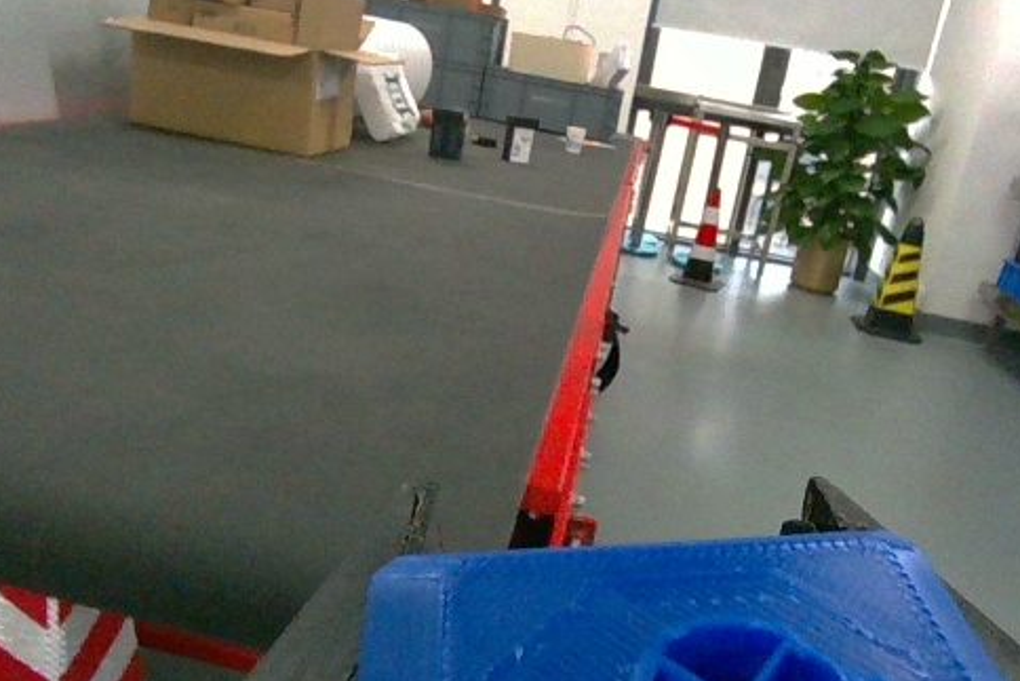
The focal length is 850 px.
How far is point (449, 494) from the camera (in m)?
0.671
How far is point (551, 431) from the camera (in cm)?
81.1
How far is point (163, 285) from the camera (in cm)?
100.6
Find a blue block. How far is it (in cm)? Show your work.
Position in the image: (772, 663)
Opposite edges: (361, 662), (989, 662)
Apparent span = 989 - 361 = 628 px
Real span ~ 4.7 cm
Distance = focal length * real span / apparent span = 850 * 4.7 / 628 = 6.4 cm
